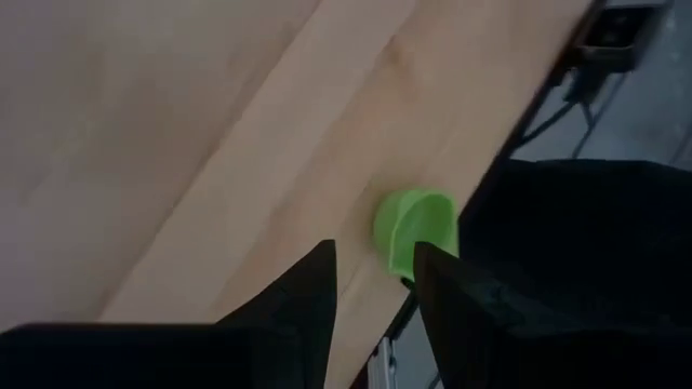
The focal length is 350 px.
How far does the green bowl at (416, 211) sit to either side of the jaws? Right: 0.039 meters.
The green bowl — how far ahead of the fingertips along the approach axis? About 0.141 meters.
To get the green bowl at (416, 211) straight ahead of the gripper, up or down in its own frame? Down.
